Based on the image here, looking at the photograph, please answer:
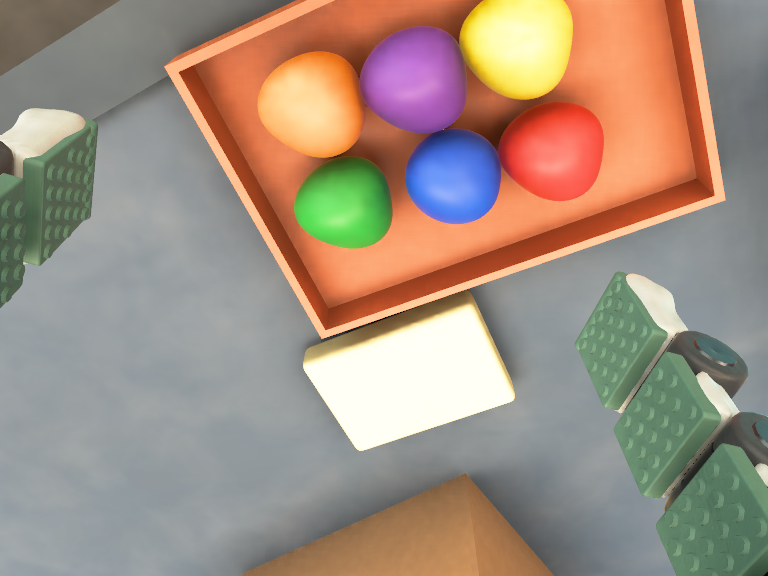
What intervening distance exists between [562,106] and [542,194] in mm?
28

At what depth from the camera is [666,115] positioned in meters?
0.222

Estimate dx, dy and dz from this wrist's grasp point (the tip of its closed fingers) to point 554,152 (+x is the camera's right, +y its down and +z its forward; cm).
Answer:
(5.7, -3.0, 4.9)

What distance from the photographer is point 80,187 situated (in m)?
0.135

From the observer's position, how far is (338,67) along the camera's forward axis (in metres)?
0.195

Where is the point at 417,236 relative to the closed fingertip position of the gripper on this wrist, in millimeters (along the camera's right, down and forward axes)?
(18, -9, 97)

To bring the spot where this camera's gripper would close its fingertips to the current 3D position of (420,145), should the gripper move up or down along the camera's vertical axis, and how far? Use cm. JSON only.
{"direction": "up", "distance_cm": 3.5}

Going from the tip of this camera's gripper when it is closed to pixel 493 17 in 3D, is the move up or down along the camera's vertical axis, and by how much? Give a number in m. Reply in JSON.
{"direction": "up", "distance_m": 0.065}

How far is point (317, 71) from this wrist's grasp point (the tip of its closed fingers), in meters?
0.067

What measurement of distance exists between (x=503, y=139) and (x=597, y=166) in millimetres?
30

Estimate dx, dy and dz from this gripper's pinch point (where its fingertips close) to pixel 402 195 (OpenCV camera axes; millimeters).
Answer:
(12, -23, 88)

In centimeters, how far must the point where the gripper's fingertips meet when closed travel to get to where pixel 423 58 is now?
6.8

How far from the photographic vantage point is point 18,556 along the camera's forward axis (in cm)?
35.1

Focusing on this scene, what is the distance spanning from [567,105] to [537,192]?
2.8cm

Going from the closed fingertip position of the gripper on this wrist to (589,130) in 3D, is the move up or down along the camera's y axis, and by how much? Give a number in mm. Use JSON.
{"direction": "up", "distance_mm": 38}

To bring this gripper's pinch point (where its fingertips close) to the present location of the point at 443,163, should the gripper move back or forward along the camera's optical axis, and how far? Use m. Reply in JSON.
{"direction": "forward", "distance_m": 0.053}

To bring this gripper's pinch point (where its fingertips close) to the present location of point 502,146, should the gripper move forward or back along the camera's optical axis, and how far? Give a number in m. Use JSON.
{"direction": "forward", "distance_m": 0.061}

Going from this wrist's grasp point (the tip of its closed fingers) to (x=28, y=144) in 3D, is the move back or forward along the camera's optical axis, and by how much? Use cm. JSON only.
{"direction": "back", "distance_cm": 3.3}

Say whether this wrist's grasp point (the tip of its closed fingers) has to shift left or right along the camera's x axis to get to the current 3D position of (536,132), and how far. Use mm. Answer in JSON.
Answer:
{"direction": "right", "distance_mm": 52}

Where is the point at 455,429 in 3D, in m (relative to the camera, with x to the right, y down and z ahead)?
(0.033, 0.065, 0.302)
